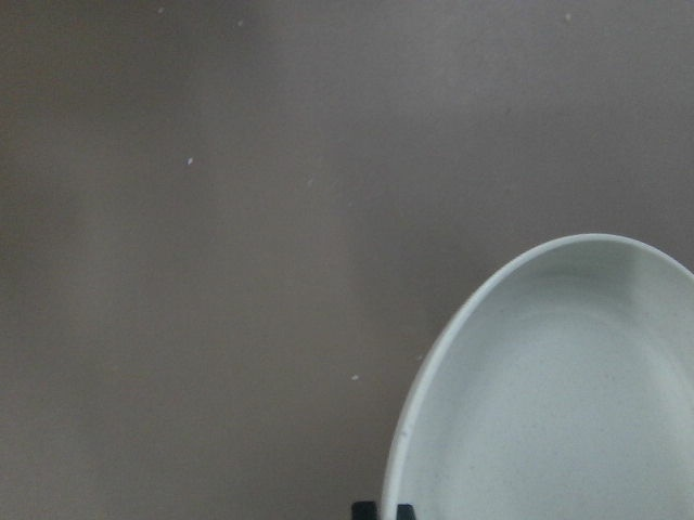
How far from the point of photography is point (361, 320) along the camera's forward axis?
0.265 metres

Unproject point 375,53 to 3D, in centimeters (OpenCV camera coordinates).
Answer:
(1.6, -12.0, 28.8)

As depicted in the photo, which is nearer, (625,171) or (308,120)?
(308,120)

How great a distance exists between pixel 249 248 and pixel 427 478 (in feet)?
0.452

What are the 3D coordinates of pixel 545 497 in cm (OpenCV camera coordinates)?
(7.6, 9.0, 19.3)

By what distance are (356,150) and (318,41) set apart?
0.211 ft

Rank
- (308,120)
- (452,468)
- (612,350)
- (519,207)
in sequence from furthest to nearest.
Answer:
(519,207) → (308,120) → (612,350) → (452,468)

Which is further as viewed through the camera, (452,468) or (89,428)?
(89,428)

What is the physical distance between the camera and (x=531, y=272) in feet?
0.657

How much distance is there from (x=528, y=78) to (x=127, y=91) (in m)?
0.233

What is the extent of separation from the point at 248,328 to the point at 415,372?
9.1 cm

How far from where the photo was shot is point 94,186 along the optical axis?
9.42 inches

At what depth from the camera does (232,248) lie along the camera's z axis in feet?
0.828

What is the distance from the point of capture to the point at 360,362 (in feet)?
0.857

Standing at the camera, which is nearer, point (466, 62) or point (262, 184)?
point (262, 184)

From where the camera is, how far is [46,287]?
228 mm

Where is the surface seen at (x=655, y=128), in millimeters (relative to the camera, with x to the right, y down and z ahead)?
(206, -90, 337)

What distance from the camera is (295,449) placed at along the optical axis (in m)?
0.246

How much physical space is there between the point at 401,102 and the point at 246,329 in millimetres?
154

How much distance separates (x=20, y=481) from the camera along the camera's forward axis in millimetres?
215

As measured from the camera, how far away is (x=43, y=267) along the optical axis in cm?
22.9

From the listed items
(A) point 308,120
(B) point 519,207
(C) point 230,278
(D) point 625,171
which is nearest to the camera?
(C) point 230,278

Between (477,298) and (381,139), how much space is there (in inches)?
5.12
